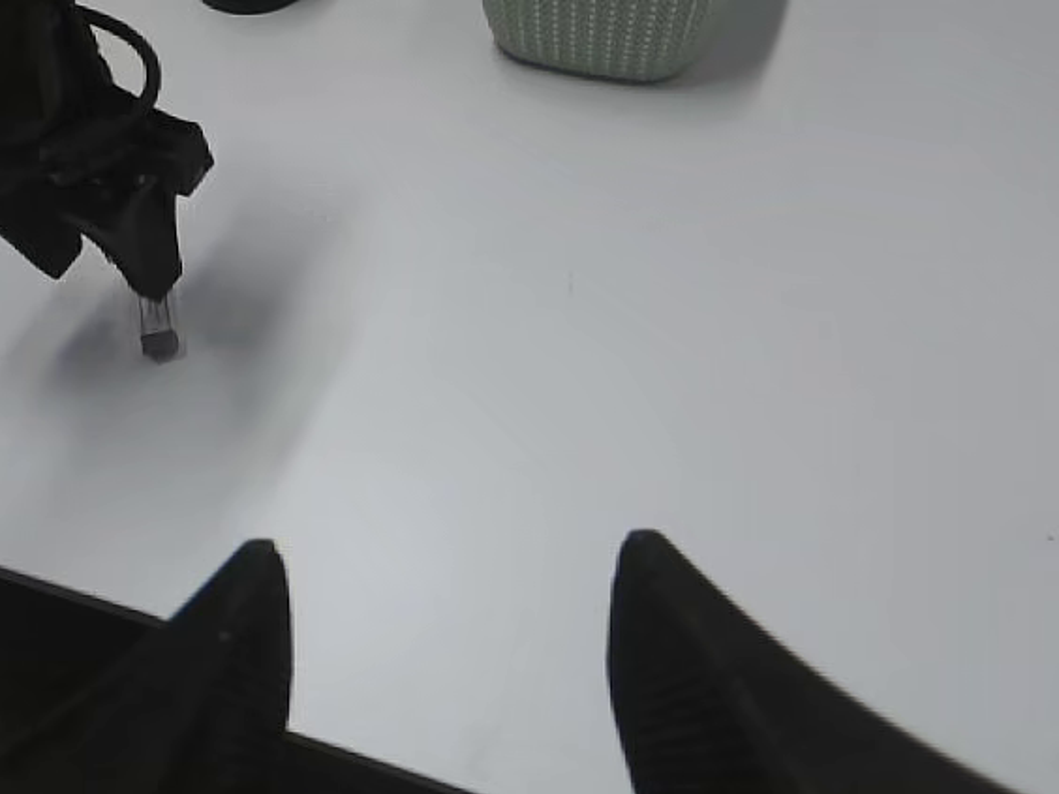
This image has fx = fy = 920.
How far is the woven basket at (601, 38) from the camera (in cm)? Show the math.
Physical size ~ 11.5 cm
Edges: (498, 41), (706, 41)
Size in the image = 706 - 498 = 208 px
Distance = focal length * physical size / size in the image = 920 * 11.5 / 208 = 50.9 cm
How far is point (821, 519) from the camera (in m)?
0.37
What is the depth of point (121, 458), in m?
0.40
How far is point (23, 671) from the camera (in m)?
1.07
